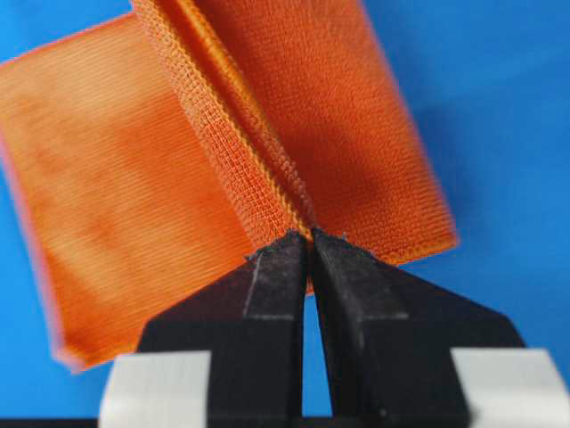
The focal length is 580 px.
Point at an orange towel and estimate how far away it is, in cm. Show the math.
Position in the image: (149, 193)
Opposite edges: (20, 212), (396, 90)
Size in pixels = sqrt((396 - 20)**2 + (212 - 90)**2) = 395 px
Actual size ~ 16.6 cm
Distance from the camera = focal length * actual size / size in pixels = 580 * 16.6 / 395 = 24.4 cm
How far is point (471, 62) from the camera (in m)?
0.244
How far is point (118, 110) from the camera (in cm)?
24.5
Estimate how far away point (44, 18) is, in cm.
26.1
